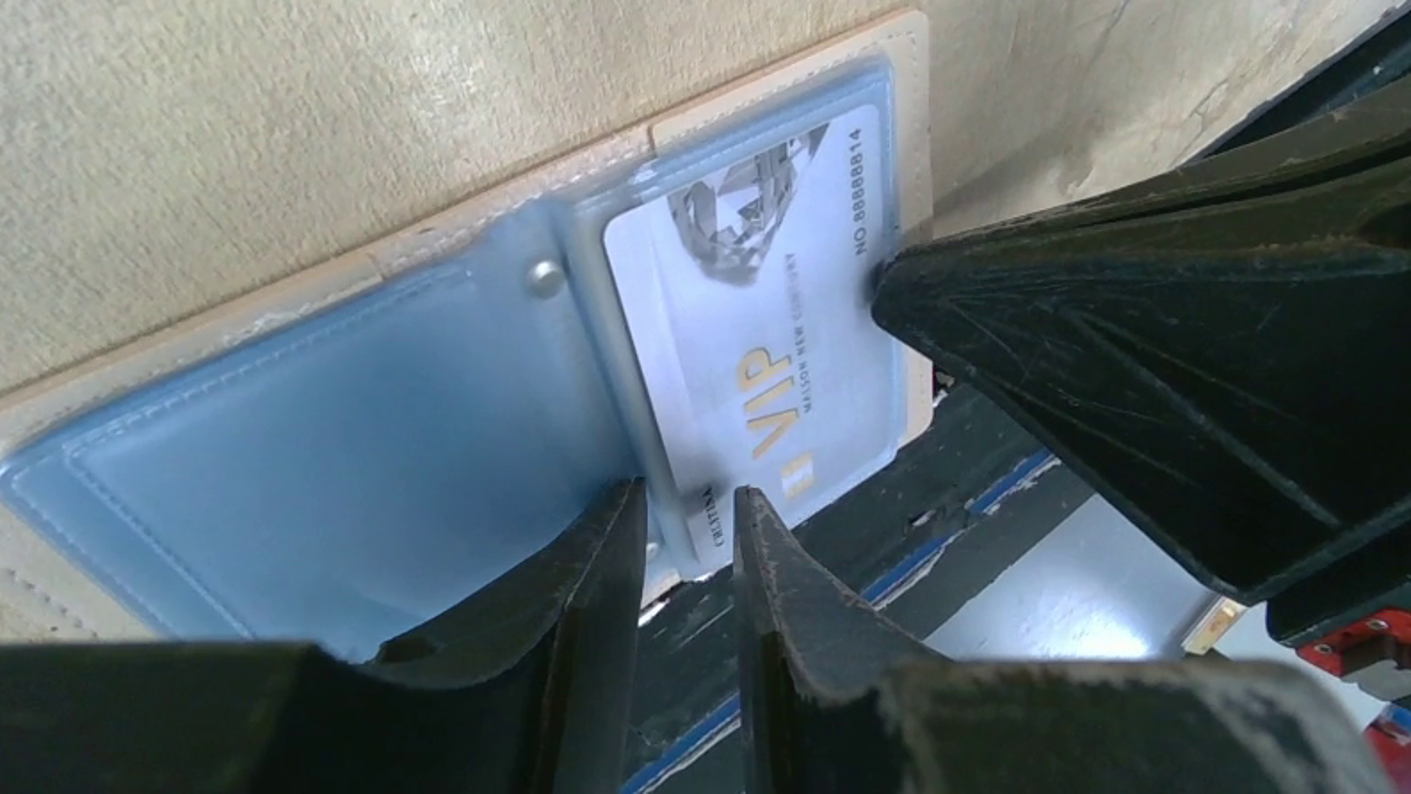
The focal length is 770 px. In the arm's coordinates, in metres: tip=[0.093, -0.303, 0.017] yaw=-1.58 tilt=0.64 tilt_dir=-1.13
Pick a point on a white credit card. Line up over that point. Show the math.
White credit card: at (746, 255)
Spot straight below the gripper: (679, 490)
Gap right in the picture ≈ 0.015 m
Gap up in the picture ≈ 0.047 m
Picture right, in the arm's axes = (cos(yaw), sin(yaw)) = (cos(-1.58), sin(-1.58)) = (-0.009, -1.000)
Picture up, in the arm's axes = (-sin(yaw), cos(yaw)) = (1.000, -0.009)
Move = gap right * picture right + gap up * picture up = 0.015 * (-0.009, -1.000) + 0.047 * (1.000, -0.009) = (0.047, -0.015) m
New position = tip + move = (0.093, -0.303) + (0.047, -0.015) = (0.140, -0.318) m
Length of the move = sqrt(0.047^2 + (-0.015)^2) = 0.049 m
Lined up before moving (within 0.02 m)? 0.049 >= 0.02, so no
